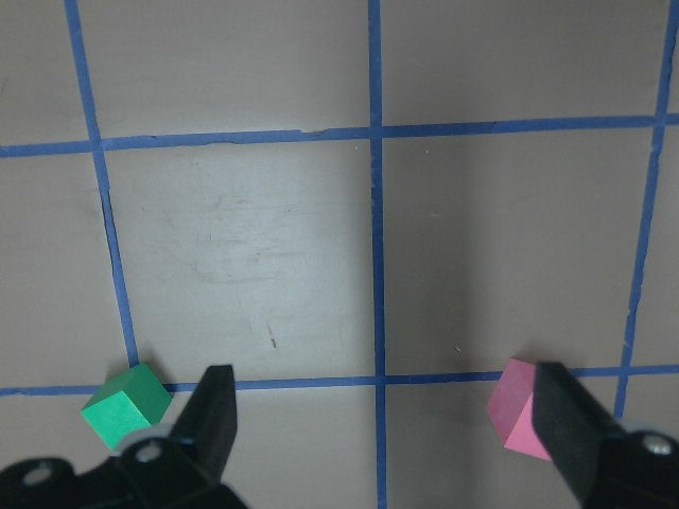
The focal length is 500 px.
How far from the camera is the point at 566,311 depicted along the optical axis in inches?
18.37

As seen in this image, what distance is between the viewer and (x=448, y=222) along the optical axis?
1.450 feet

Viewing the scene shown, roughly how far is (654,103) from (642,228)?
0.108 meters

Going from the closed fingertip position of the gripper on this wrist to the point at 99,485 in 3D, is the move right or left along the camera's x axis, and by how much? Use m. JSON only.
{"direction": "left", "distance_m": 0.060}

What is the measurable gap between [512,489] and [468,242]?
281 mm

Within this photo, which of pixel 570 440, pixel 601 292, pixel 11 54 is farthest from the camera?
pixel 601 292

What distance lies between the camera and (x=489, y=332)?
1.552 feet

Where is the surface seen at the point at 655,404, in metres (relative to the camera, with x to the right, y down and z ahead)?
(0.308, 0.153, 0.496)

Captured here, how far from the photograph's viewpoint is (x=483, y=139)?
42.1 cm

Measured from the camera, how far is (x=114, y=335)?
0.474 meters

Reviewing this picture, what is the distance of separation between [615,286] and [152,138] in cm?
43.6

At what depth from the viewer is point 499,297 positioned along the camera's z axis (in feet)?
1.518

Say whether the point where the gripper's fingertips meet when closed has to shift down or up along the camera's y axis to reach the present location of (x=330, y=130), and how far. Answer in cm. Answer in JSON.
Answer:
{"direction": "up", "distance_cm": 14.1}

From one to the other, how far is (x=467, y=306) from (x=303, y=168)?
0.198 m

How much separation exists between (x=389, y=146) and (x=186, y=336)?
261mm

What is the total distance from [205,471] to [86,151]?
39.1 cm

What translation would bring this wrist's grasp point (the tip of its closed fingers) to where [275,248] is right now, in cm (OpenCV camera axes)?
(-7.7, -4.2, 29.0)

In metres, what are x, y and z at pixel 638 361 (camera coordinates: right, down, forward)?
(0.282, 0.106, 0.482)

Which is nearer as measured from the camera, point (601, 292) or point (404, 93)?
point (404, 93)

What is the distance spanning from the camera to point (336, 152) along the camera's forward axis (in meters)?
0.424

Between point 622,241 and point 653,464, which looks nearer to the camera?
point 653,464

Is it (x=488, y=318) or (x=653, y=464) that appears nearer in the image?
(x=653, y=464)

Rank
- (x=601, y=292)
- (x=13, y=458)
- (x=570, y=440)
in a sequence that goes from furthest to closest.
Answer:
(x=13, y=458)
(x=601, y=292)
(x=570, y=440)

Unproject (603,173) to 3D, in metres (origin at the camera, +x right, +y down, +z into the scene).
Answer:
(0.221, -0.069, 0.429)

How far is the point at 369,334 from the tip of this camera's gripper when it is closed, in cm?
31.7

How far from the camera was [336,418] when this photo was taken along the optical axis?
0.501 m

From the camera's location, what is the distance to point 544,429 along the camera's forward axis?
0.447ft
